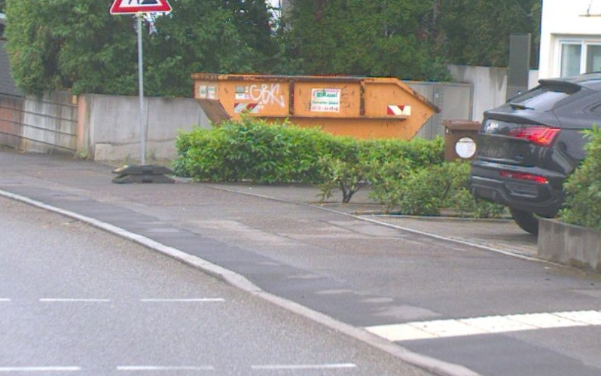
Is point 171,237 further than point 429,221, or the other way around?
point 429,221

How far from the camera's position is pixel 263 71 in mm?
42232

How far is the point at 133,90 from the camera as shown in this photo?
41.3 metres

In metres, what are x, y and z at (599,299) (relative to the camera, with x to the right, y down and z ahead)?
(2.00, 0.74, 17.29)

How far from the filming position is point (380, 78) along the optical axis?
38.9 meters

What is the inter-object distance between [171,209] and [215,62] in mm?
14456

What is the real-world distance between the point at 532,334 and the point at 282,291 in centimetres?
365

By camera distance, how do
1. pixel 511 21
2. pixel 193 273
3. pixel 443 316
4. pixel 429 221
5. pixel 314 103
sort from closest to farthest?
pixel 443 316 → pixel 193 273 → pixel 429 221 → pixel 314 103 → pixel 511 21

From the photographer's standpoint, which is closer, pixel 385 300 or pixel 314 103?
pixel 385 300

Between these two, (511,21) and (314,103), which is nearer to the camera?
(314,103)

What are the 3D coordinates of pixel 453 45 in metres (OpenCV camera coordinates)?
(2.78, -2.57, 46.99)

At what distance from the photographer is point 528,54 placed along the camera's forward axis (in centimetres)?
4224

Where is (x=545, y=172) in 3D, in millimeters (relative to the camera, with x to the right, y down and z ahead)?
(2224, -139, 23383)

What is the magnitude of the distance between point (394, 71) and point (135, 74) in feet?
15.5

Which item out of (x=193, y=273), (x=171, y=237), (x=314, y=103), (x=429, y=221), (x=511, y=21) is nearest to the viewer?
(x=193, y=273)

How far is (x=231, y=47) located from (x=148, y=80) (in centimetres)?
155

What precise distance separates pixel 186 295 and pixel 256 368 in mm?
4751

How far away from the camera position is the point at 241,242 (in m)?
23.0

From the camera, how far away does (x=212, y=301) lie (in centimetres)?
1779

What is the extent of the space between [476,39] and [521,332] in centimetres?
2928

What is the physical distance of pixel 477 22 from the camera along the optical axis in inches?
1738

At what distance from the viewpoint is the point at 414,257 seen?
70.2ft

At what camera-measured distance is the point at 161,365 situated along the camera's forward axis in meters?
14.0
